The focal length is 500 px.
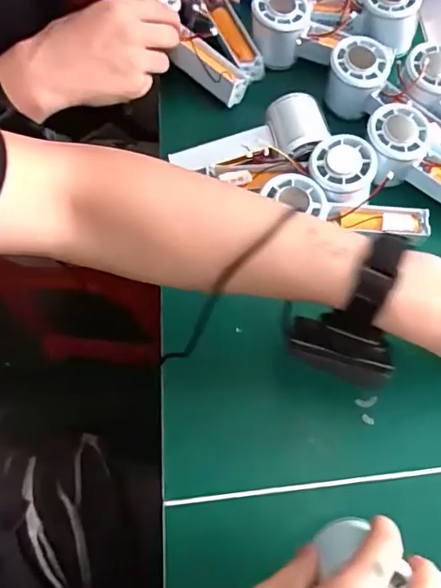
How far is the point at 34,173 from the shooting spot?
0.974 feet

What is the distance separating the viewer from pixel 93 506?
0.454 metres

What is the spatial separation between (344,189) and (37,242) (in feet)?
0.776

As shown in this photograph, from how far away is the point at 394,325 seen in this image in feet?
0.964

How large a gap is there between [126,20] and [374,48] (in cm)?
22.7

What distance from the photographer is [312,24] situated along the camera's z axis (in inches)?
19.80

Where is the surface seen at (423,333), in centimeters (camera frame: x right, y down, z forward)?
(12.7, 2.4, 29.1)

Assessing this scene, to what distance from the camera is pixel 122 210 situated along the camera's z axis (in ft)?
1.001

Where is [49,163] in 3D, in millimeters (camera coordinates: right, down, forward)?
(-93, -75, 305)

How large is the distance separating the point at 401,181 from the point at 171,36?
256 mm

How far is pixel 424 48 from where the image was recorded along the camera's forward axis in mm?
451

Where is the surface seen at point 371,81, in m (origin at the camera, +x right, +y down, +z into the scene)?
(0.145, -0.201, 0.449)

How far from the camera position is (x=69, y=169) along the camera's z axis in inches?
12.19

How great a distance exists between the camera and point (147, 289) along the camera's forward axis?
2.797 ft

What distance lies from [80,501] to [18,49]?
38.4 cm

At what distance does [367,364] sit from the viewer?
30.7 cm
